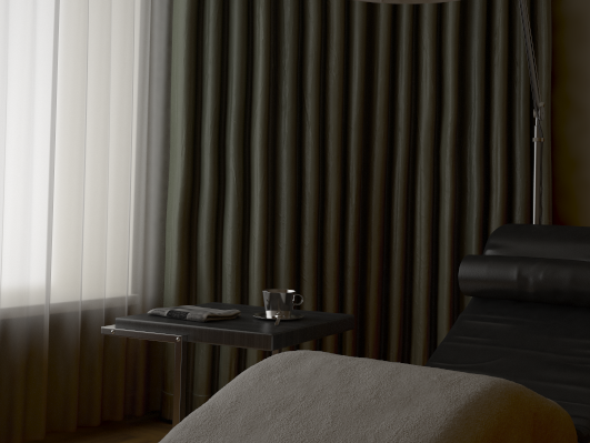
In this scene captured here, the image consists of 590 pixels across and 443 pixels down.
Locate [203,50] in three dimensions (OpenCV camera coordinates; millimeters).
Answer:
(-348, -654, 3726)

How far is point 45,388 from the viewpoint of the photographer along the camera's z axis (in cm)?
336

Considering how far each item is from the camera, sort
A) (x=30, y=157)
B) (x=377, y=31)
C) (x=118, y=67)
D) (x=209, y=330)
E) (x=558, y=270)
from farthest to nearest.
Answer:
(x=377, y=31)
(x=118, y=67)
(x=30, y=157)
(x=558, y=270)
(x=209, y=330)

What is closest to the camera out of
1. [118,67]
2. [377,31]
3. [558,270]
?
[558,270]

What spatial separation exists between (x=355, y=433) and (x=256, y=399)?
0.29 metres

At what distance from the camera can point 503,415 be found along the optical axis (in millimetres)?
1977

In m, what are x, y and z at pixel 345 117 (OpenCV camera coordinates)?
(0.20, -0.42, 3.88)

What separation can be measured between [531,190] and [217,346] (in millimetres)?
1398

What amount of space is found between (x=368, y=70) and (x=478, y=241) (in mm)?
806

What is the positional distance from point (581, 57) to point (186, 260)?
1833 millimetres

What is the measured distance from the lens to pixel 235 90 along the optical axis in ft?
12.2

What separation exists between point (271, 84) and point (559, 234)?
4.29ft

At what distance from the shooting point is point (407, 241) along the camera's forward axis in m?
3.97

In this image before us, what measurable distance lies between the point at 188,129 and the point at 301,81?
0.48 m

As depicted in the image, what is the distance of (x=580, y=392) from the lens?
259 centimetres

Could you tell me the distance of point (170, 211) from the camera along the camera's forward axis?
376cm

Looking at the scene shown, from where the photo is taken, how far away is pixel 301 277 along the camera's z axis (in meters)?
3.79

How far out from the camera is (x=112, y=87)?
141 inches

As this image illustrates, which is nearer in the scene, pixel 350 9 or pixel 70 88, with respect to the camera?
pixel 70 88

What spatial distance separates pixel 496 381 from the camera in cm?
205

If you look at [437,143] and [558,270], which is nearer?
[558,270]

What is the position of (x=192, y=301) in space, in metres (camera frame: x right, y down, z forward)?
(-0.39, 0.31, 3.82)
